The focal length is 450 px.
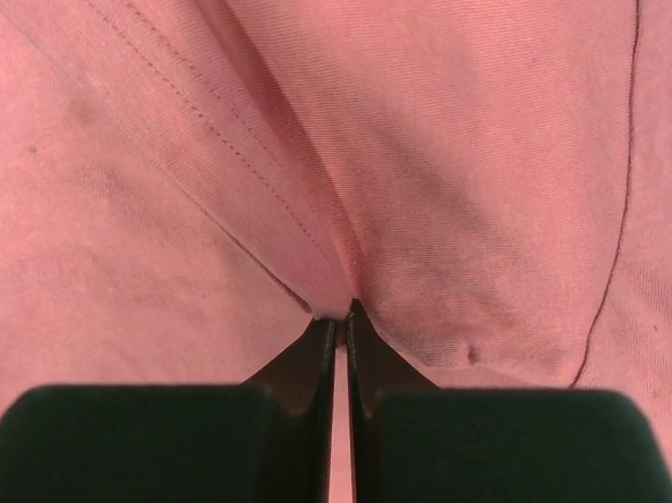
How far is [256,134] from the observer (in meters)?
0.118

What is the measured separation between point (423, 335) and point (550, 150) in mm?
72

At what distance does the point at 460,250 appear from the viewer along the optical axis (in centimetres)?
14.3

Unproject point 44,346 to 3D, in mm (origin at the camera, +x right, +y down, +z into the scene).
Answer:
(-127, 41, 195)

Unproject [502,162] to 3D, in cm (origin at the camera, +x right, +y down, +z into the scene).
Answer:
(5.1, -2.7, 13.5)

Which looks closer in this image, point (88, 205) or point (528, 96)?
point (528, 96)

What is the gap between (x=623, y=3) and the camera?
0.399 feet

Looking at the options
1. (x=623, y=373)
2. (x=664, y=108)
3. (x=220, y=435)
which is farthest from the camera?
(x=623, y=373)

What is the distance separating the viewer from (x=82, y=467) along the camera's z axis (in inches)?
1.22

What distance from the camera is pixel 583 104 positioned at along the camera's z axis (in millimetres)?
130

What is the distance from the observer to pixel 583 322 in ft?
0.483

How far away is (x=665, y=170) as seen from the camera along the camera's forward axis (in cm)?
13.0

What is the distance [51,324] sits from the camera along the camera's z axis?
0.191 m

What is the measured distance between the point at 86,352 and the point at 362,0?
0.574 feet

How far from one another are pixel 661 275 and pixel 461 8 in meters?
0.102

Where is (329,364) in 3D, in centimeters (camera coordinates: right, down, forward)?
(-0.1, 2.3, 9.0)

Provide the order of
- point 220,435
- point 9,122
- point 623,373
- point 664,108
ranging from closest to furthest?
point 220,435 → point 664,108 → point 623,373 → point 9,122

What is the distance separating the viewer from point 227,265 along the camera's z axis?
0.168 metres

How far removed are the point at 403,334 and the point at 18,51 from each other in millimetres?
172

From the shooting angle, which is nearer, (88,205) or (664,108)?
(664,108)

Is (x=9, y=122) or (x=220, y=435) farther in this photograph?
(x=9, y=122)

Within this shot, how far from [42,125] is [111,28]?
0.302ft

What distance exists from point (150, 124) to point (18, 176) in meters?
0.106
